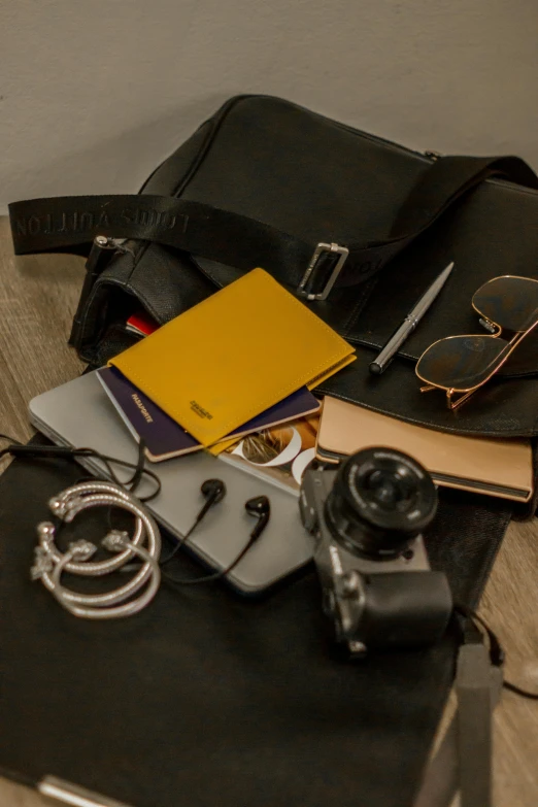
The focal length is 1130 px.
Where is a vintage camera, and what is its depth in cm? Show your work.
Pixel: (375, 549)
Edge pixels: (355, 455), (396, 646)
Span in the image = √((396 − 355)² + (646 − 455)²) = 195 px
True span ≈ 11.3 cm
Depth = focal length × true span ÷ span in the image = 1130 × 11.3 ÷ 195 = 65.5 cm
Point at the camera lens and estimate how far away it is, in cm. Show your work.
Pixel: (380, 502)
Edge pixels: (338, 540), (419, 464)
Span in the image = √((419 − 338)² + (540 − 464)²) = 111 px
True span ≈ 6.4 cm
Depth = focal length × true span ÷ span in the image = 1130 × 6.4 ÷ 111 = 65.2 cm
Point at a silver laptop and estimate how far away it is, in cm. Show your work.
Pixel: (182, 489)
Edge pixels: (38, 396), (298, 567)
Span in the image = √((298 − 38)² + (567 − 396)²) = 311 px
True span ≈ 19.6 cm
Depth = focal length × true span ÷ span in the image = 1130 × 19.6 ÷ 311 = 71.2 cm
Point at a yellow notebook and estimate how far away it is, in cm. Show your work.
Pixel: (233, 356)
Edge pixels: (136, 384), (334, 331)
Span in the image = √((334 − 136)² + (384 − 331)²) = 205 px
True span ≈ 14.1 cm
Depth = focal length × true span ÷ span in the image = 1130 × 14.1 ÷ 205 = 77.7 cm
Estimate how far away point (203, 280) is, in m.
0.828
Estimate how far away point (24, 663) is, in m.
0.641
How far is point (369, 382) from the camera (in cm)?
77.6
